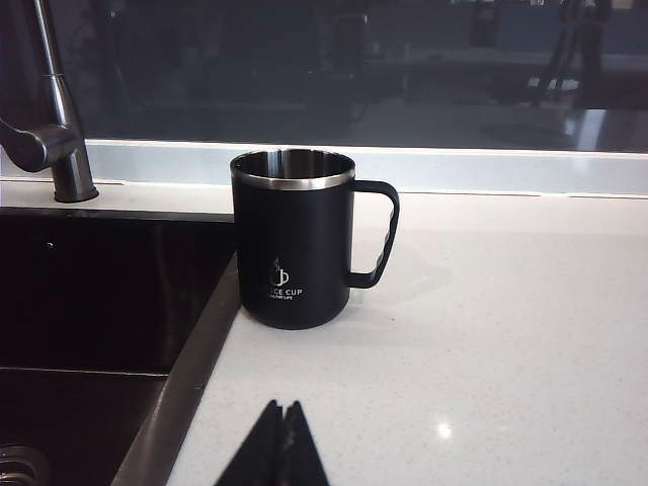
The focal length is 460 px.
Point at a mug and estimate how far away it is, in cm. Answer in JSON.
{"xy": [295, 248], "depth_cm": 27.6}
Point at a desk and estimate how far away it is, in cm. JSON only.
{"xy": [486, 335], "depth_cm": 32.6}
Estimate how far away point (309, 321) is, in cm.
30.3
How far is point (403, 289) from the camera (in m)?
0.380
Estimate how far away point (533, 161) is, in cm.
59.0
